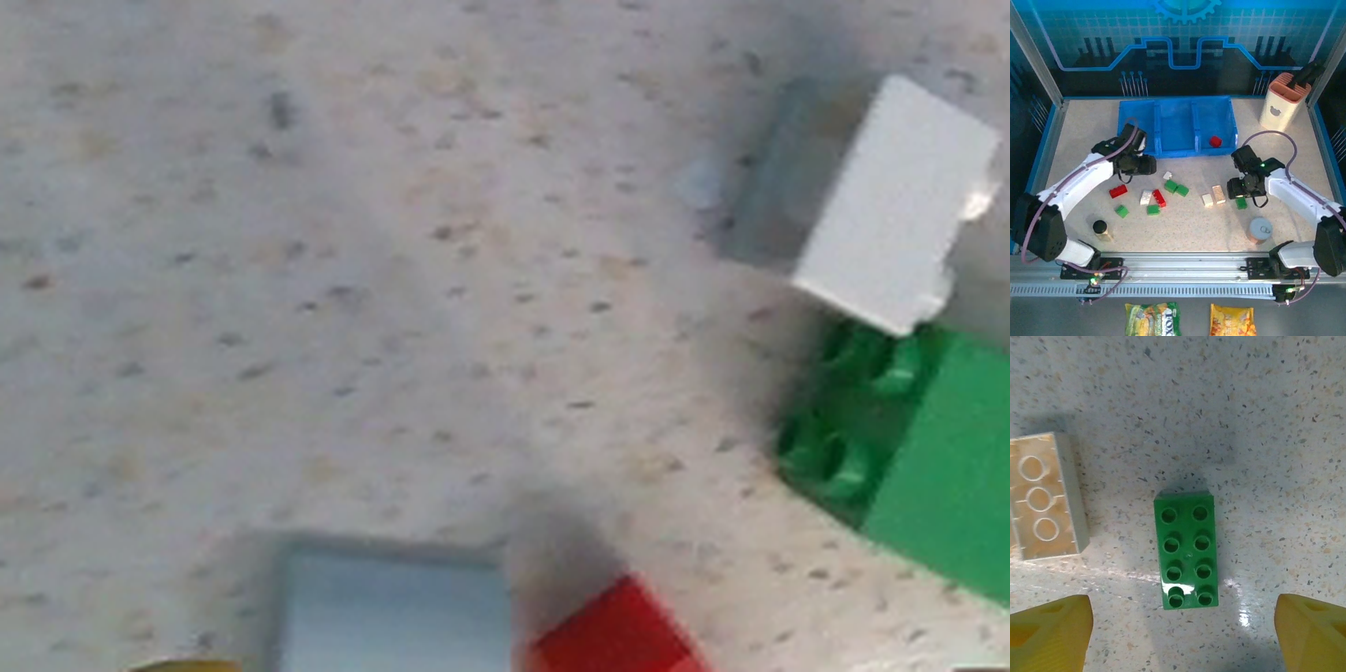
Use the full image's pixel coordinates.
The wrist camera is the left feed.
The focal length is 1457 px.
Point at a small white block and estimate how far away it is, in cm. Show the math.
Location: (899, 198)
Endpoints: (809, 296), (913, 81)
Span in pixels = √((913 - 809)² + (296 - 81)²) = 239 px
Actual span ≈ 3.2 cm
Distance = focal length · actual span / span in pixels = 1457 · 3.2 / 239 = 19.5 cm
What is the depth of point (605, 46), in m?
0.218
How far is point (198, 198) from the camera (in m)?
0.207
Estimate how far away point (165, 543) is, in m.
0.208
